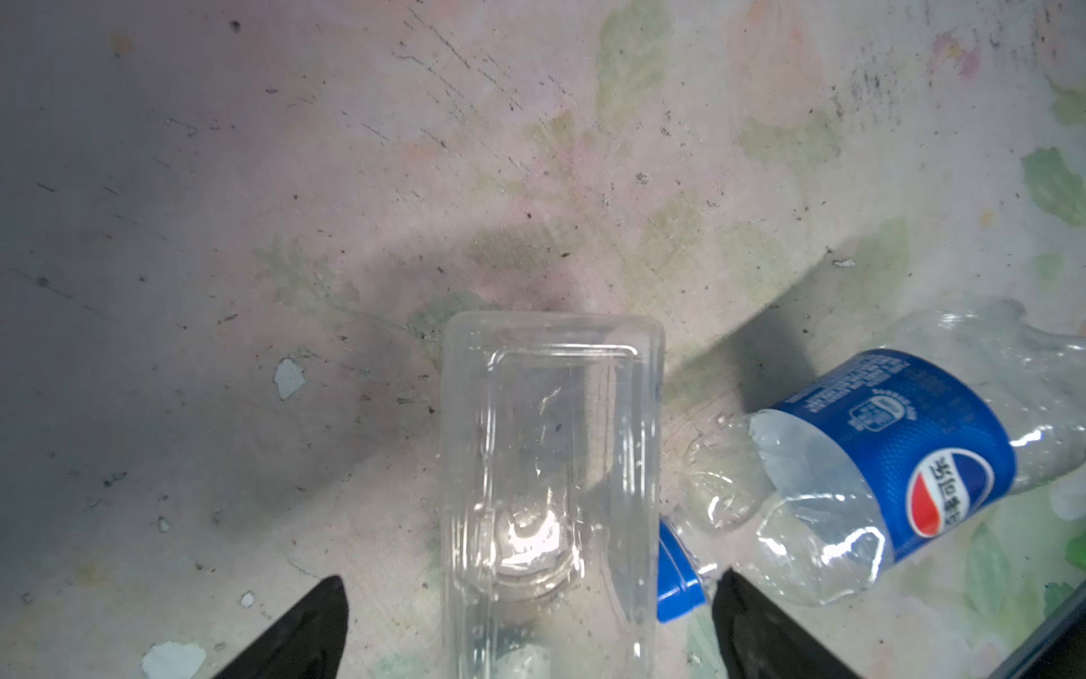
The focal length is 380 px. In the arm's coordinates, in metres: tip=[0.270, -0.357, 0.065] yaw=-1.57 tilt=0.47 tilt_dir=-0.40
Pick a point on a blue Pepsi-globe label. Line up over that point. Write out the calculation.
Blue Pepsi-globe label: pixel (922, 437)
Where the gripper would land: (505, 501)
Error right in the image ≈ 0.115 m
Error up in the image ≈ 0.030 m
Image right, in the arm's axes = (cos(yaw), sin(yaw)) = (cos(-1.57), sin(-1.57)) = (0.001, -1.000)
Image up, in the arm's axes = (-sin(yaw), cos(yaw)) = (1.000, 0.001)
Move = error right * image right + error up * image up = 0.115 * (0.001, -1.000) + 0.030 * (1.000, 0.001) = (0.030, -0.115) m
Target = tip + move = (0.270, -0.357) + (0.030, -0.115) = (0.300, -0.472) m
Length of the move = sqrt(0.030^2 + (-0.115)^2) = 0.119 m
Already lined up (within 0.02 m)? 0.119 >= 0.02, so no
